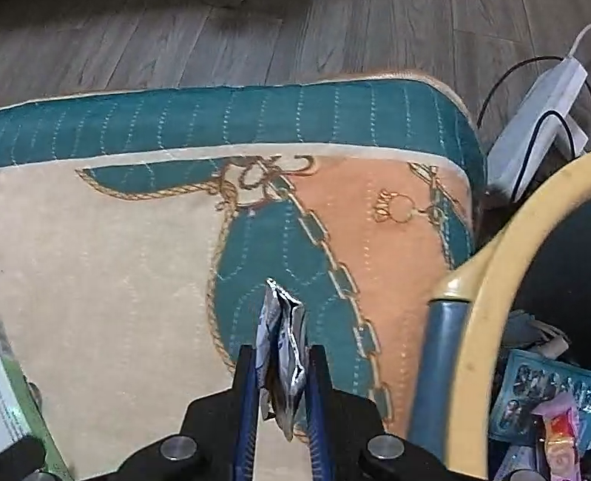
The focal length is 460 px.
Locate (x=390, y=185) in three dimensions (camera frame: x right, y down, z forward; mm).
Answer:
(46, -27, 215)

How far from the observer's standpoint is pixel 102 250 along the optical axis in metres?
0.229

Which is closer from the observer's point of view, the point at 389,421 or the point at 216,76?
the point at 389,421

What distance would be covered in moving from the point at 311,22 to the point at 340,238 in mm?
486

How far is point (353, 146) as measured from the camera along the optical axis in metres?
0.223

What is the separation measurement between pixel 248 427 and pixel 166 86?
22.61 inches

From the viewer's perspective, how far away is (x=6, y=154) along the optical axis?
25.9cm

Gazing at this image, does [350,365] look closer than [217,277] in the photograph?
Yes

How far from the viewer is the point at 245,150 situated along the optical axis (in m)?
0.229

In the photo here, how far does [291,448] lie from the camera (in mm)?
177

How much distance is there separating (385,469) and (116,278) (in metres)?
0.188

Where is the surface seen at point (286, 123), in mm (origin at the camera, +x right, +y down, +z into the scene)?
(-4, -61, 230)

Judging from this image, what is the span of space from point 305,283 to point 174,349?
0.069m

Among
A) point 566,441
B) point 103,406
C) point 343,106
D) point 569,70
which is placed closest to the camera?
point 103,406

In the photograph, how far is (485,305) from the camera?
0.155 metres

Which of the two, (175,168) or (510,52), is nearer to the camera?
(175,168)

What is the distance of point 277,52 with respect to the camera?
0.573 metres

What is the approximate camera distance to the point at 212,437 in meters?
0.081

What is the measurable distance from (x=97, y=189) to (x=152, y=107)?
5.7 centimetres

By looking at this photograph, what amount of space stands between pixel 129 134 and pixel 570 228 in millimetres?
239

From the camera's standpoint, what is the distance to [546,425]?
26.9 cm

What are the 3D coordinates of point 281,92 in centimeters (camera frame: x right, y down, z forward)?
(-0.7, -8.0, 23.9)

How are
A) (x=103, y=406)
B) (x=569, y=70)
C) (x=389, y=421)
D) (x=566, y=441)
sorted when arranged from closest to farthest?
(x=389, y=421) → (x=103, y=406) → (x=566, y=441) → (x=569, y=70)
